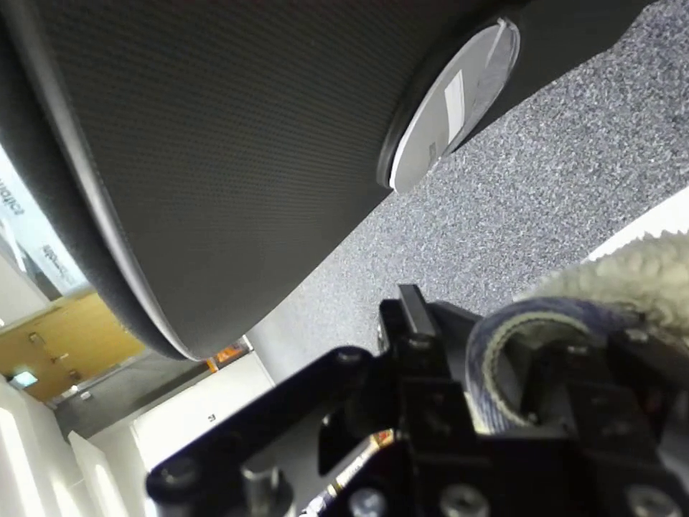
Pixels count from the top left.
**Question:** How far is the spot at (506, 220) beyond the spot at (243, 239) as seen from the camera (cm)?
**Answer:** 121.1 centimetres more distance.

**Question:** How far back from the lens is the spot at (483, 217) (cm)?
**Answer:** It's about 153.5 centimetres away.

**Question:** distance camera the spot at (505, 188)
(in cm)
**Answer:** I'd estimate 139.6 centimetres.

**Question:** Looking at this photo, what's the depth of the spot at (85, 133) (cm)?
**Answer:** The camera is 14.2 centimetres from the spot at (85, 133).

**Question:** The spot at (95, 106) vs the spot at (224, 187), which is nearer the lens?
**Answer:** The closer one is the spot at (95, 106).

